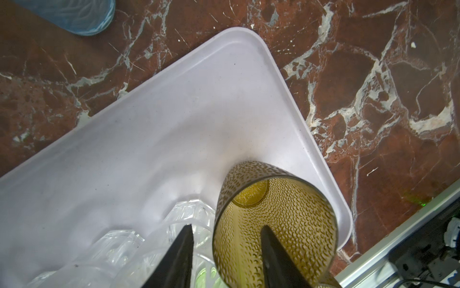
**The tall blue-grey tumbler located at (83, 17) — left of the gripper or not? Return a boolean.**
true

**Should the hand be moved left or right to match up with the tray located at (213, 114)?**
Pretty sure it's left.

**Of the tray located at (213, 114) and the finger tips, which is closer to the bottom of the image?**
The finger tips are closer to the bottom edge than the tray located at (213, 114).

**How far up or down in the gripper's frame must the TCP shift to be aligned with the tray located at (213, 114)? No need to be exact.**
You'd move 3 centimetres up.

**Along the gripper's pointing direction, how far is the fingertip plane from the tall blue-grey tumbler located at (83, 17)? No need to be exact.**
12 centimetres forward.

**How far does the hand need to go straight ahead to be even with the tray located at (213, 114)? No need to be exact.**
Around 12 centimetres forward.

